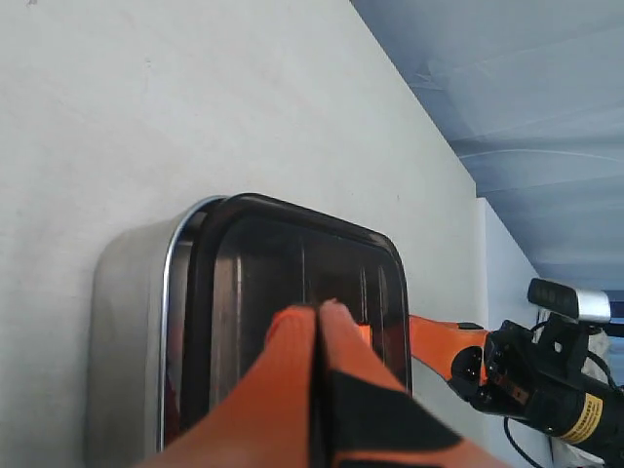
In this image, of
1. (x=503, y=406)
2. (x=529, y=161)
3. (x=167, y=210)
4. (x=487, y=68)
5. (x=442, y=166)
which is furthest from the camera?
(x=529, y=161)

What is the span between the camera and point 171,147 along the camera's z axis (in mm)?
284

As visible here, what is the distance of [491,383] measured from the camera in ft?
1.28

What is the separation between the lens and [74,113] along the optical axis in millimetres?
232

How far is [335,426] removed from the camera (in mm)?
69

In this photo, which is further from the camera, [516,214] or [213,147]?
[516,214]

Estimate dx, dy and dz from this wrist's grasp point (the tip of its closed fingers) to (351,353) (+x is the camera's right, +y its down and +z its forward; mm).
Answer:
(6, -5, -29)

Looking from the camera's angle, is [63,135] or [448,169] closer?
[63,135]

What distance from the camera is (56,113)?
22.4 cm

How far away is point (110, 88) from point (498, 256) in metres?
0.98

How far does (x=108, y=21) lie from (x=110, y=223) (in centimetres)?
10.7

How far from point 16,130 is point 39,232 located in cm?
4.5

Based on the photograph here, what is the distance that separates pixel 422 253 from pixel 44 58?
0.54 meters

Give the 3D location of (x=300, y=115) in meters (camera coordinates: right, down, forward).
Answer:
(-0.009, -0.084, 0.418)

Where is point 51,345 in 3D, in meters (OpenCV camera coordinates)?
(-0.113, 0.058, 0.212)

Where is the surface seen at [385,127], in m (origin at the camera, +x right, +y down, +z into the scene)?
(0.093, -0.106, 0.598)

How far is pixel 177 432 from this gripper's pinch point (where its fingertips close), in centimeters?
10.0

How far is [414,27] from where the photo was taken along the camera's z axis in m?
0.67

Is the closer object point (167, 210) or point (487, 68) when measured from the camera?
point (167, 210)

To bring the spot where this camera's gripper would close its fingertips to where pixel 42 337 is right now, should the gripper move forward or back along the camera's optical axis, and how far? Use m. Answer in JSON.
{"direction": "forward", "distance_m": 0.090}

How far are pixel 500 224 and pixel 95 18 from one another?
3.470 feet

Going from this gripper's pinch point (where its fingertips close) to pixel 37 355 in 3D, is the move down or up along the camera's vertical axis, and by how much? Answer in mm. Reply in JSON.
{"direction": "down", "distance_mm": 29}

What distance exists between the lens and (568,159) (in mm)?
972

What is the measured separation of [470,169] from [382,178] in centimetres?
56.9

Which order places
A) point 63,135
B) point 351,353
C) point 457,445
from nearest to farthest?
point 457,445
point 351,353
point 63,135

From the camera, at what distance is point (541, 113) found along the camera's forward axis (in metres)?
0.83

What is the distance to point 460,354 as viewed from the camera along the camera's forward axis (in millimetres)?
411
